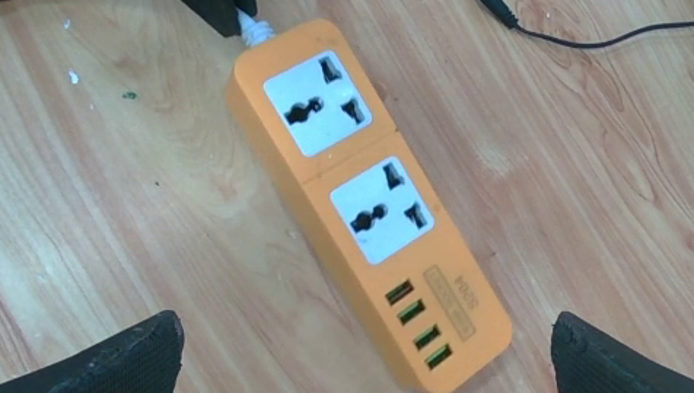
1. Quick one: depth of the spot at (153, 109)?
296 millimeters
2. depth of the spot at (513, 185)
314 millimeters
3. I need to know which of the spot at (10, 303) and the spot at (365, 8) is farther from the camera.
the spot at (365, 8)
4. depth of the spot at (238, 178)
293 millimeters
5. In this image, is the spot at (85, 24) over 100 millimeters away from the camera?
yes
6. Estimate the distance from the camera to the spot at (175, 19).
310 millimeters
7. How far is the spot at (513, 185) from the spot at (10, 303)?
234 millimeters
